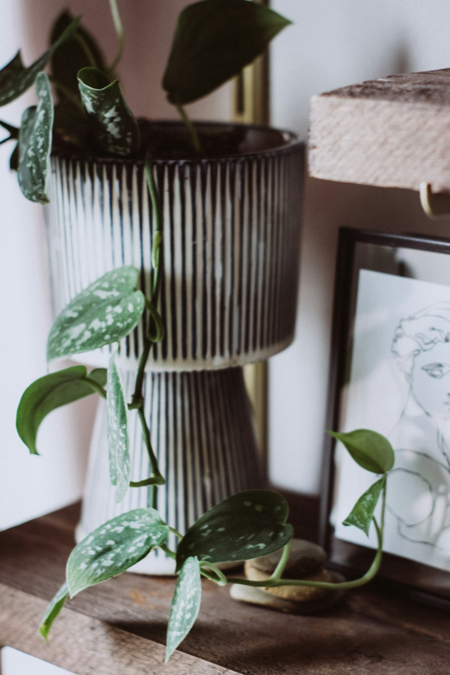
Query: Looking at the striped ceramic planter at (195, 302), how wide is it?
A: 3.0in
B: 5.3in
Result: B
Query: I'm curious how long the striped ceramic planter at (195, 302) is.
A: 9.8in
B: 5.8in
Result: A
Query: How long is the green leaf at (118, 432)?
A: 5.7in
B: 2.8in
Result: B
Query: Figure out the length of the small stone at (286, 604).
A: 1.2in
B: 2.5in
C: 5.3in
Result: B
